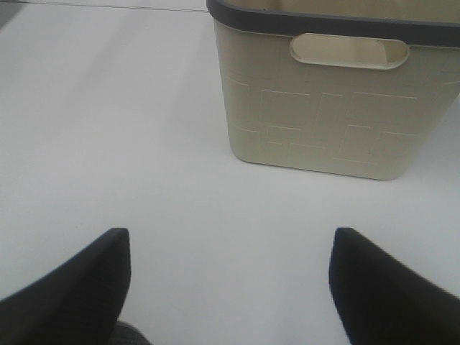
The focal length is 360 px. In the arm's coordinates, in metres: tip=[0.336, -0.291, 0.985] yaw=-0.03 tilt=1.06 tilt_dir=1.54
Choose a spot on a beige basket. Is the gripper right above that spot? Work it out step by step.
Beige basket: at (323, 129)
Going straight down, the gripper lands: below the image
Error right in the image ≈ 0.102 m
Error up in the image ≈ 0.209 m
Image right, in the arm's axes = (cos(yaw), sin(yaw)) = (cos(-0.03), sin(-0.03)) = (1.000, -0.030)
Image up, in the arm's axes = (-sin(yaw), cos(yaw)) = (0.030, 1.000)
Move = error right × image right + error up × image up = 0.102 × (1.000, -0.030) + 0.209 × (0.030, 1.000) = (0.108, 0.206) m
Goal = tip + move = (0.336, -0.291) + (0.108, 0.206) = (0.444, -0.085) m
Distance to move = √(0.108² + 0.206²) = 0.233 m
Lined up (within 0.02 m)? 0.233 ≥ 0.02, so no
